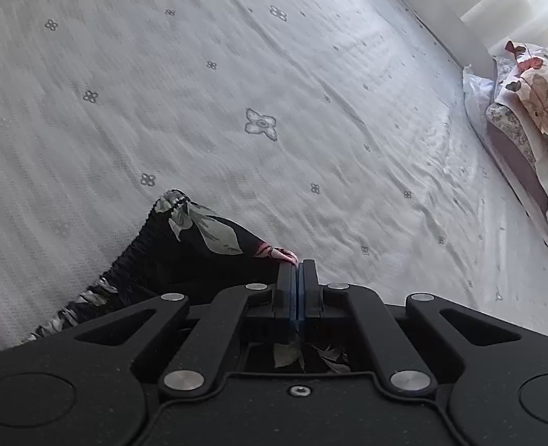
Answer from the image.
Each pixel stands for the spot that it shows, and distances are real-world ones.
how far apart pixel (100, 196) and pixel (376, 101)
No need to be exact. Spell it out.
=> Fifty centimetres.
which one closer to camera, pixel (158, 25) or pixel (100, 196)?
=> Pixel (100, 196).
What depth would a depth sensor at the camera report for pixel (376, 101)? No need to be exact. Spell it out.
=> Sixty centimetres.
